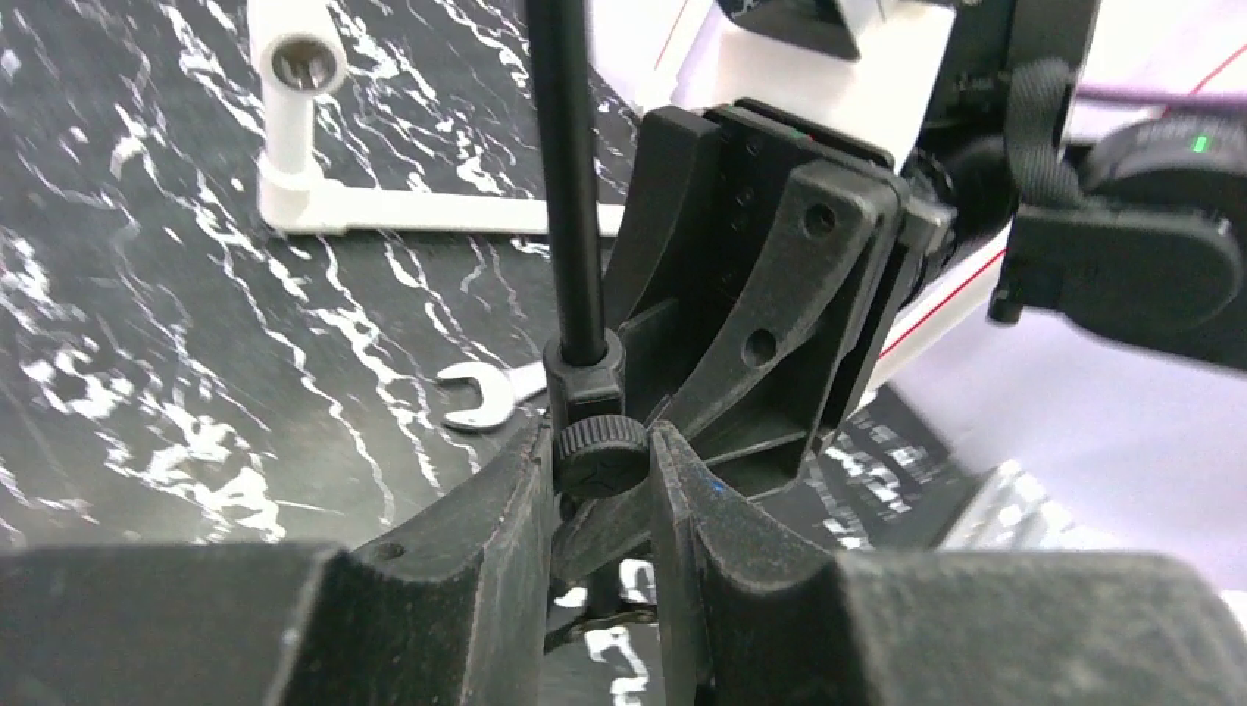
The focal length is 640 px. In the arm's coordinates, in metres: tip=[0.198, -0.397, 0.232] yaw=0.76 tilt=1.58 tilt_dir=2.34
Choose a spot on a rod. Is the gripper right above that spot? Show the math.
Rod: at (578, 283)
Where the gripper would land: (601, 434)
Error right in the image ~ -0.020 m
Error up in the image ~ 0.011 m
Image right, in the arm's axes = (cos(yaw), sin(yaw)) = (cos(0.76), sin(0.76)) = (0.725, 0.689)
Image up, in the arm's axes = (-sin(yaw), cos(yaw)) = (-0.689, 0.725)
Move = error right * image right + error up * image up = -0.020 * (0.725, 0.689) + 0.011 * (-0.689, 0.725) = (-0.022, -0.006) m
New position = tip + move = (0.198, -0.397) + (-0.022, -0.006) = (0.176, -0.403) m
Distance to move = sqrt((-0.022)**2 + (-0.006)**2) = 0.023 m
Lined up (within 0.02 m)? 0.023 >= 0.02, so no
